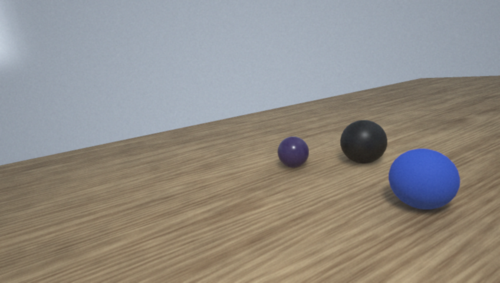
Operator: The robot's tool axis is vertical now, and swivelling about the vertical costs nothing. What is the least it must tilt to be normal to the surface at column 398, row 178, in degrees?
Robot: roughly 76°
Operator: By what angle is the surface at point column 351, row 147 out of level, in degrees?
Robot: roughly 89°
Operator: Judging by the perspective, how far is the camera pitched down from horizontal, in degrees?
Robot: roughly 15°
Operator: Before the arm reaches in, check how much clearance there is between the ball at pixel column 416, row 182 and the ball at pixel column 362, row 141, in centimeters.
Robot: roughly 6.3 centimeters
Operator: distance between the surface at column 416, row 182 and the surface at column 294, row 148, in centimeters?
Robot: roughly 15.3 centimeters
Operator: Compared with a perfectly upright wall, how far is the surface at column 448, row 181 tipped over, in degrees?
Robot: roughly 15°
